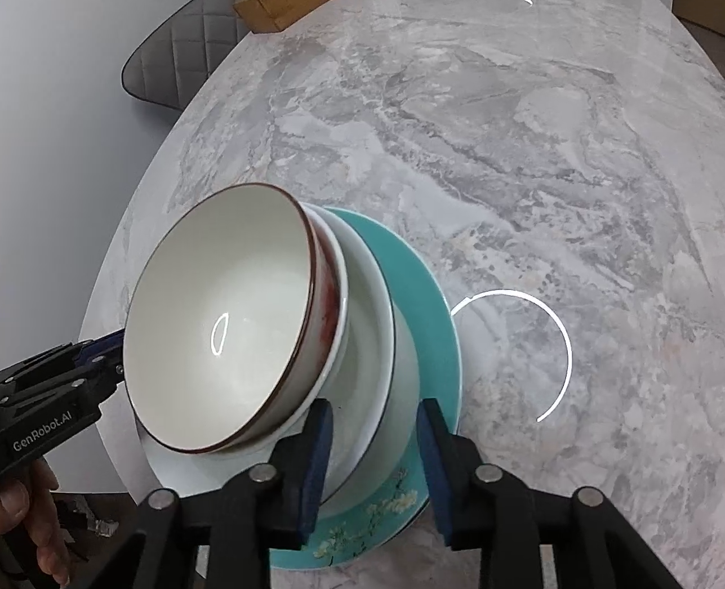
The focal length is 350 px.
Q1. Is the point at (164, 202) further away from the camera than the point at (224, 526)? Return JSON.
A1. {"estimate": true}

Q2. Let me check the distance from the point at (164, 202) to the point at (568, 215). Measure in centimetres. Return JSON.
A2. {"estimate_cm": 43}

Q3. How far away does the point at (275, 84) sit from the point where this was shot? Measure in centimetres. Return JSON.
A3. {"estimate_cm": 38}

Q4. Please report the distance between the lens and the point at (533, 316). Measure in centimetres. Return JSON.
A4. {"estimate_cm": 18}

